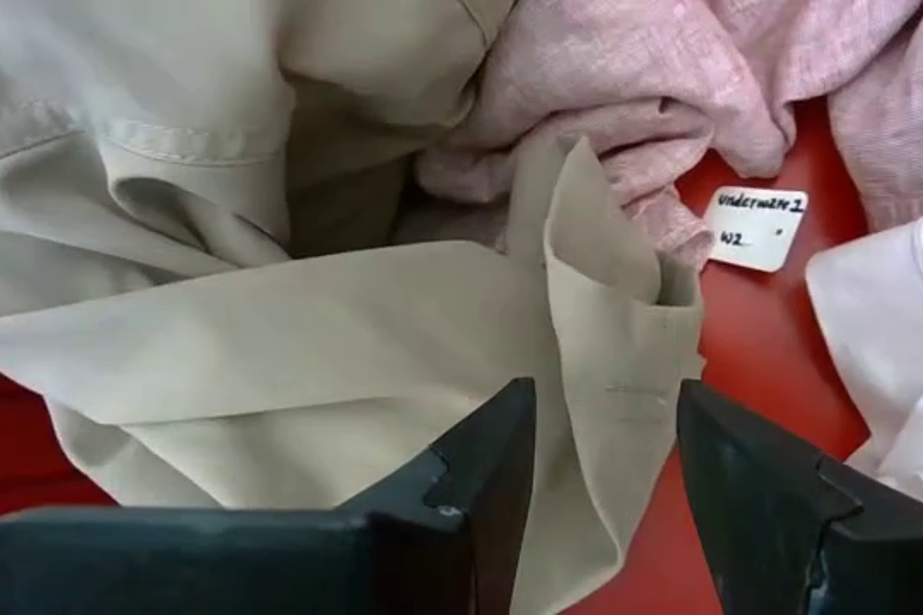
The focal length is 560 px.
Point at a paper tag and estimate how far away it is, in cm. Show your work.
Position in the image: (761, 229)
Edge pixels: (704, 214), (796, 234)
Apparent size = sqrt((796 - 704)^2 + (234 - 214)^2) = 94 px
True size ≈ 3.9 cm
Distance = focal length * true size / apparent size = 560 * 3.9 / 94 = 23.2 cm
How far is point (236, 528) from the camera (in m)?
0.035
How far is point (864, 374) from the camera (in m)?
0.195
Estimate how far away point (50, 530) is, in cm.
3.6
